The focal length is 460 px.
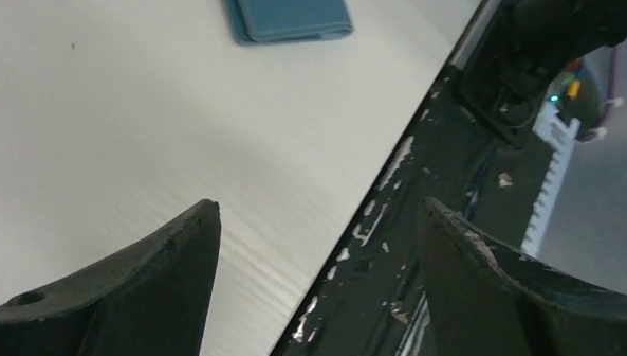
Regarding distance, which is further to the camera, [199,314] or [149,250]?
[199,314]

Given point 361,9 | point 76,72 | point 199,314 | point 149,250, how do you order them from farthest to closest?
point 361,9
point 76,72
point 199,314
point 149,250

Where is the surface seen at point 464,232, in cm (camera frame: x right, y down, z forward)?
(3.6, 1.3, 11.0)

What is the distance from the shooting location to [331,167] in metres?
0.272

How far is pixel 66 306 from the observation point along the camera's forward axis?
70 millimetres

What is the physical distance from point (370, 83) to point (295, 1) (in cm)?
7.2

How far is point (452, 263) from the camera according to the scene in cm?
10.9

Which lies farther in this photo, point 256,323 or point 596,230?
point 596,230

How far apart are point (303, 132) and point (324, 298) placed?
9.4 centimetres

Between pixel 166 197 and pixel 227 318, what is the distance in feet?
0.218

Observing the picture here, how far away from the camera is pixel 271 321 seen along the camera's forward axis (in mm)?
237

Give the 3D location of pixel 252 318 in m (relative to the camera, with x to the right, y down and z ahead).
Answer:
(-0.031, 0.070, 0.234)

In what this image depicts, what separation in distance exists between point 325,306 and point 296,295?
0.017 metres

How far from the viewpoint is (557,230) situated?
33.9cm

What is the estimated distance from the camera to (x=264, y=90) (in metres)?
0.266

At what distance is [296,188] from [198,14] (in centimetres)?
11.4

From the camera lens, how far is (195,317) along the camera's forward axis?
121 millimetres

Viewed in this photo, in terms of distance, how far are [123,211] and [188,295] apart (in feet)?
0.398

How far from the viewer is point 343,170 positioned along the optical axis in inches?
10.84

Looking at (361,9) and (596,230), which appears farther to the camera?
(596,230)

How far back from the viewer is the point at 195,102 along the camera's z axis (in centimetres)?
24.6

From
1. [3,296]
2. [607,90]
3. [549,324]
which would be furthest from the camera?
[607,90]

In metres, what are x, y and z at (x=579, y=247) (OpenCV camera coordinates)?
(0.203, 0.053, 0.345)
